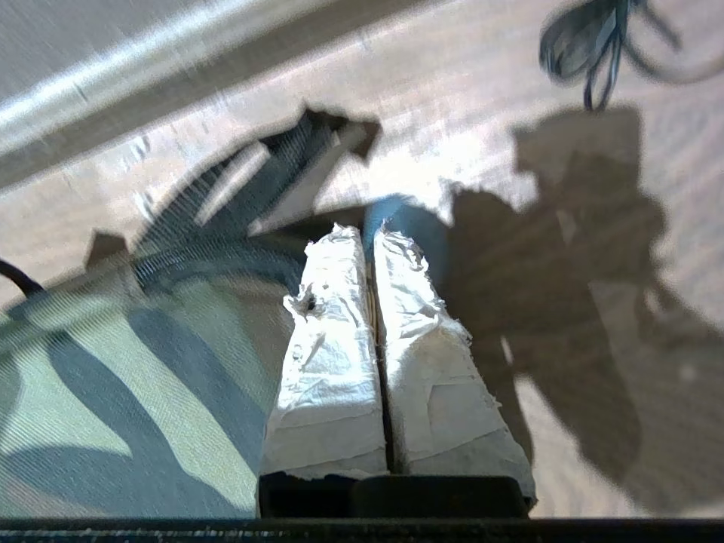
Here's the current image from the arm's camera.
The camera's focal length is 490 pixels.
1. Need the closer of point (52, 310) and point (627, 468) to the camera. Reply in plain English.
point (52, 310)
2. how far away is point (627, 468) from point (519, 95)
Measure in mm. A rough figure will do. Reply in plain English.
Roughly 237 mm in a straight line.
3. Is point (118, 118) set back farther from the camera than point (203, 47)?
Yep
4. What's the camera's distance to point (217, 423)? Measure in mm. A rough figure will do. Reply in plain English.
Point (217, 423) sits about 182 mm away.
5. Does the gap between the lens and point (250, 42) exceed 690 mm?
Nope
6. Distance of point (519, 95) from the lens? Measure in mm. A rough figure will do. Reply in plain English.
298 mm.
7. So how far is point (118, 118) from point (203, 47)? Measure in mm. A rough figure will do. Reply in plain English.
roughly 97 mm
